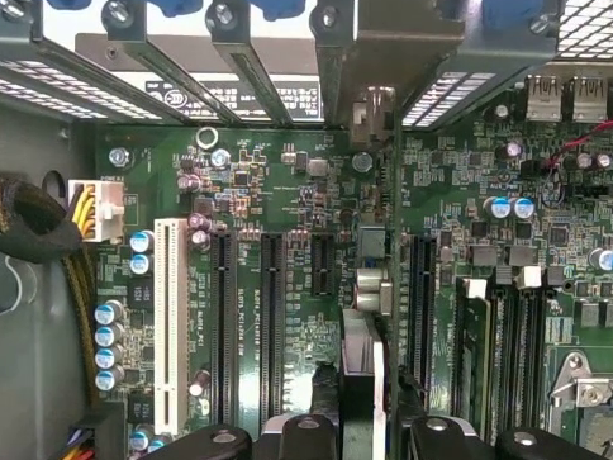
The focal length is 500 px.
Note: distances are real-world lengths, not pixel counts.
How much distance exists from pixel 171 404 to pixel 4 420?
0.185 ft

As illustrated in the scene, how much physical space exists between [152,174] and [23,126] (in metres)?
0.050

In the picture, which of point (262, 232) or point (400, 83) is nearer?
point (400, 83)

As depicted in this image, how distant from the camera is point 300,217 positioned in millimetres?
207

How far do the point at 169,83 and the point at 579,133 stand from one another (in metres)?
0.161

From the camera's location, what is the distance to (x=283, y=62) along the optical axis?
0.116m

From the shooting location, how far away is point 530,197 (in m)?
0.201

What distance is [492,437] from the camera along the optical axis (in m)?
0.206

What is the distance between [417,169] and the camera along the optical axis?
204 millimetres

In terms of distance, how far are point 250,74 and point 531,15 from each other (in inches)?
2.61

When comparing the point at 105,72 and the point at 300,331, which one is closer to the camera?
the point at 105,72

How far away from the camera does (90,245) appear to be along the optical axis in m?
0.211

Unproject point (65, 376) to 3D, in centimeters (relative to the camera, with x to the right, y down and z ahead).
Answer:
(-9.6, 5.8, 20.3)

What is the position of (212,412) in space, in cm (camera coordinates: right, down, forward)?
(-3.9, 7.6, 21.1)

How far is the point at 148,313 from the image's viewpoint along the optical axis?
8.30 inches

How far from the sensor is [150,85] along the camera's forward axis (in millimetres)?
144

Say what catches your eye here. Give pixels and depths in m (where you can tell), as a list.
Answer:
- motherboard (265, 175): 0.208 m
- gpu (364, 402)

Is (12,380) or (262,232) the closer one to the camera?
(12,380)
